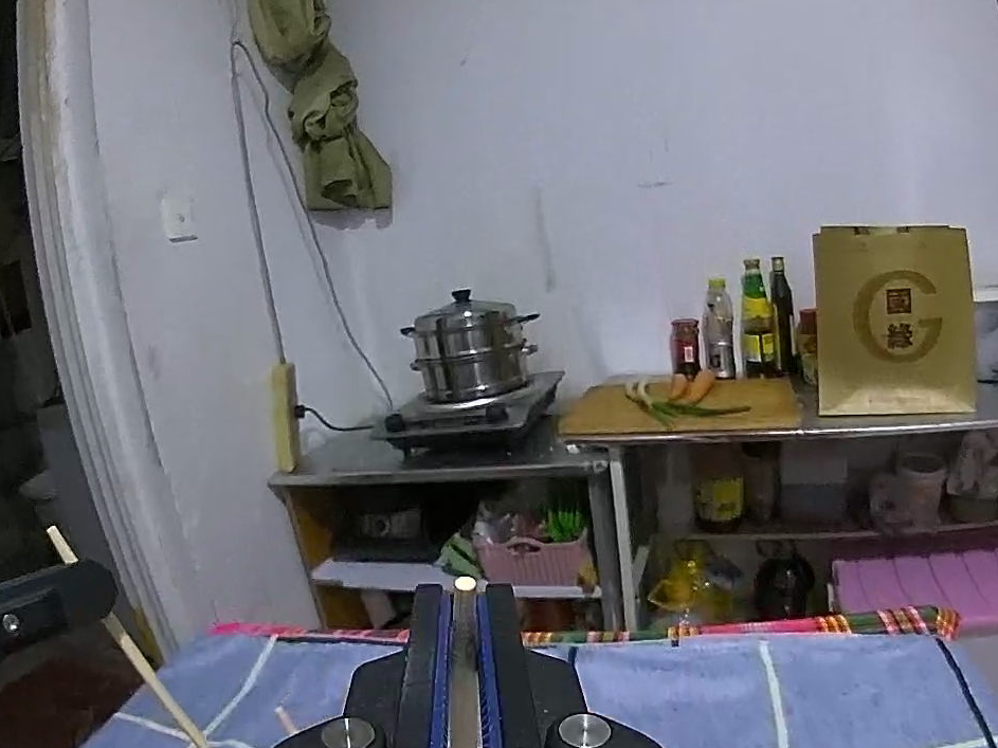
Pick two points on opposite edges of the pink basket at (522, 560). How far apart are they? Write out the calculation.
Real size: about 22.5 cm
Edge pixels: (480, 565), (591, 559)
Size in the image = sqrt((591 - 480)^2 + (565 - 559)^2) = 111 px
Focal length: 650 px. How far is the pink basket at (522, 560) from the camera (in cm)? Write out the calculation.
Distance = focal length * real size / size in the image = 650 * 22.5 / 111 = 131.8 cm
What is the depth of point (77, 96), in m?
0.978
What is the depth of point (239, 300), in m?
1.339
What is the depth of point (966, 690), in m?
0.363
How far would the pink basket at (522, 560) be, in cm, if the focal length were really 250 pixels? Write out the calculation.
Distance = focal length * real size / size in the image = 250 * 22.5 / 111 = 50.7 cm
